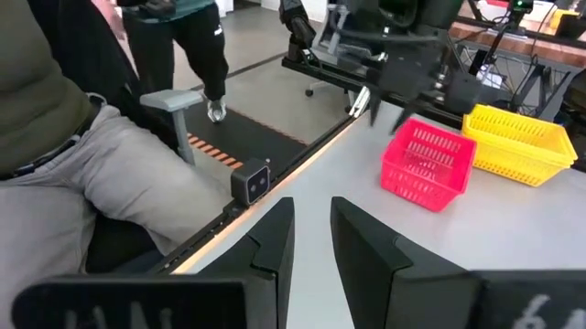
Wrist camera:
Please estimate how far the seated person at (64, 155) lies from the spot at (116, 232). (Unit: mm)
201 mm
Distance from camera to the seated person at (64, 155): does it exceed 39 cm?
yes
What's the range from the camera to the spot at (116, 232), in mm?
679 mm
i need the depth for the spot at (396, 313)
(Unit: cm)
6.0 cm
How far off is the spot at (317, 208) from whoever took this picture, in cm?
40.0 cm
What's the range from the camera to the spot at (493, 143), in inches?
18.2 in
